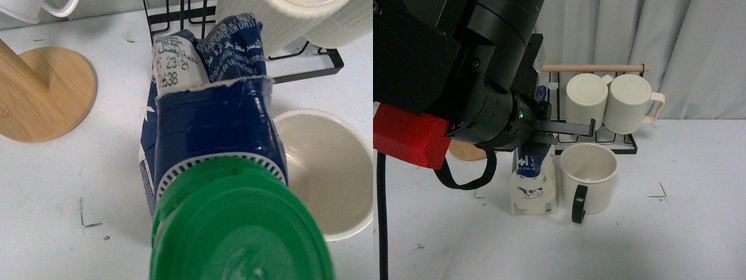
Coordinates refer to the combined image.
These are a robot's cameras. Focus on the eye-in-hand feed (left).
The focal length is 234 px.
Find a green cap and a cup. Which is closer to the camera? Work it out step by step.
Green cap: pixel (239, 228), depth ≈ 5.8 cm
Cup: pixel (326, 169), depth ≈ 20.8 cm
Depths: 5.8 < 20.8
Answer: green cap
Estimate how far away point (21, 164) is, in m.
0.25
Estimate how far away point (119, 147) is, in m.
0.25
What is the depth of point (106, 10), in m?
0.31
